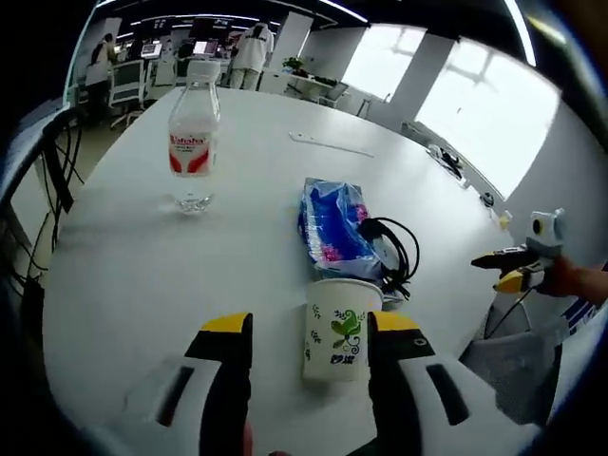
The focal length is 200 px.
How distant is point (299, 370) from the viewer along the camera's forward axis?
0.481 feet

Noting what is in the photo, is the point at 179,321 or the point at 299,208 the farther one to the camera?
the point at 299,208

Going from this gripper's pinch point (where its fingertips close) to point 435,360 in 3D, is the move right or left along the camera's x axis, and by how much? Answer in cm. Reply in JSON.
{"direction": "right", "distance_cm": 4.6}

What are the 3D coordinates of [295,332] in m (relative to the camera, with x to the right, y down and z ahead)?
(-0.013, 0.100, 0.172)

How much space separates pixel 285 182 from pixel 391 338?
29.7 cm

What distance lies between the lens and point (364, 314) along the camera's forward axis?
143mm

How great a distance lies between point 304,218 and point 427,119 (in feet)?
9.96

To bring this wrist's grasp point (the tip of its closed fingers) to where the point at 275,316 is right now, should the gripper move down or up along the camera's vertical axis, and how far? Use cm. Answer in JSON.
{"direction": "down", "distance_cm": 3.6}

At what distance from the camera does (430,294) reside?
265mm

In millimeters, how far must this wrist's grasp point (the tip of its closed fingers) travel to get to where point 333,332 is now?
37

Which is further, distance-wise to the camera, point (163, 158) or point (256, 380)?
point (163, 158)

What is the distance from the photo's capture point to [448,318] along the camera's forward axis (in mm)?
240

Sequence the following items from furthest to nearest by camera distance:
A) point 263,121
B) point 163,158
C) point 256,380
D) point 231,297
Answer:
point 263,121
point 163,158
point 231,297
point 256,380

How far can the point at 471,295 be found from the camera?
30.0 cm

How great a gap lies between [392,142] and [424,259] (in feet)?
2.79

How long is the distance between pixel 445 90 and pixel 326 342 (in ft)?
10.64

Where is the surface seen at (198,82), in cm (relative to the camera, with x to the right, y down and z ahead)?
(-9.9, -12.7, 12.1)

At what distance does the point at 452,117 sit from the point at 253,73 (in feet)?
8.96

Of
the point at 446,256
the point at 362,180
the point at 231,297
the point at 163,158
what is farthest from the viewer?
the point at 362,180

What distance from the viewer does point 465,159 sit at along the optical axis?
1.84 meters

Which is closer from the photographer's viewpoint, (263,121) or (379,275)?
(379,275)

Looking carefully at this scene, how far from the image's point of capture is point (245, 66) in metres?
1.83

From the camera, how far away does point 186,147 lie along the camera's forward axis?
5.97 inches

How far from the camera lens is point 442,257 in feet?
1.14

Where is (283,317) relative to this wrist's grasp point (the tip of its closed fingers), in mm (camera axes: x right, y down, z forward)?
(-23, 38, 54)

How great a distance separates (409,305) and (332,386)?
15.6 centimetres

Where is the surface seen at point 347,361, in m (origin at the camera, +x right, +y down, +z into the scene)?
(0.027, 0.098, 0.120)
